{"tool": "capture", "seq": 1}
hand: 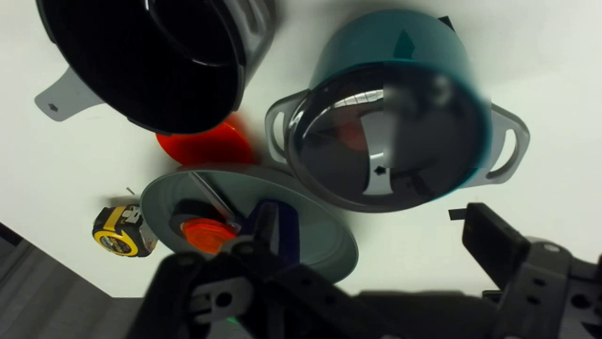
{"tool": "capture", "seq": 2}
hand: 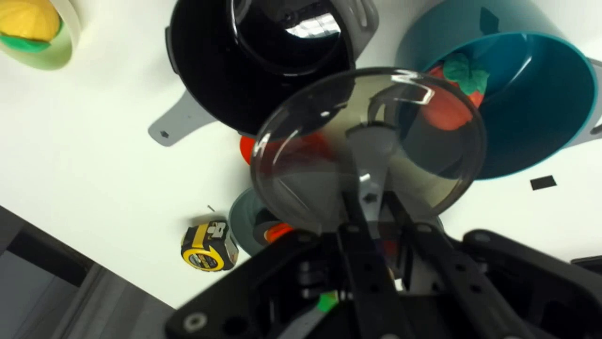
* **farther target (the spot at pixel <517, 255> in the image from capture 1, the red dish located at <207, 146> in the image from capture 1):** The red dish located at <207, 146> in the image from capture 1
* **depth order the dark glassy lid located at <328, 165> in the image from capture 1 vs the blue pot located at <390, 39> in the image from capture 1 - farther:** The dark glassy lid
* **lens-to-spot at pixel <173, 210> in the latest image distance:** 19 inches
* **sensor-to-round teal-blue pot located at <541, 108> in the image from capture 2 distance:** 10 inches
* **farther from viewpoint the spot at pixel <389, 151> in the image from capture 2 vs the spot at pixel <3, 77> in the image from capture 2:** The spot at pixel <3, 77> in the image from capture 2
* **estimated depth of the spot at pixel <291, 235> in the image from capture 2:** 5 inches
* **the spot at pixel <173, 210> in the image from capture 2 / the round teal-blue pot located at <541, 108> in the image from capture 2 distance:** 17 inches
